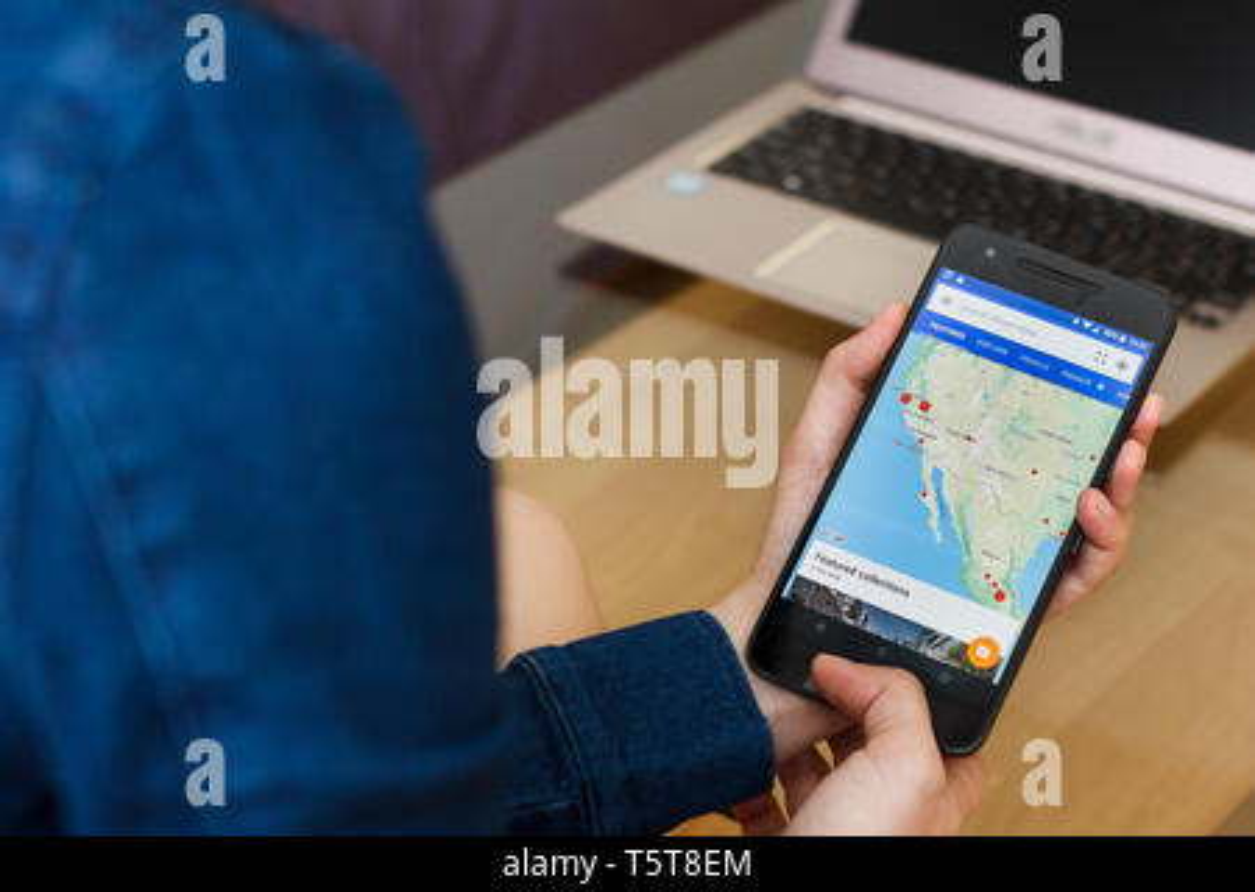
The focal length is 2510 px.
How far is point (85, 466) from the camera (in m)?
0.426
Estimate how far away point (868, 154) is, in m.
0.922
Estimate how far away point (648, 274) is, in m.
0.917
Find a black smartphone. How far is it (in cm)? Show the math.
Location: (966, 478)
Opposite edges: (810, 689), (1077, 266)
Span in the image = √((1077 - 810)² + (689 - 266)²) = 500 px
True span ≈ 14.2 cm
Distance from the camera = focal length · true span / span in the image = 2510 · 14.2 / 500 = 71.3 cm
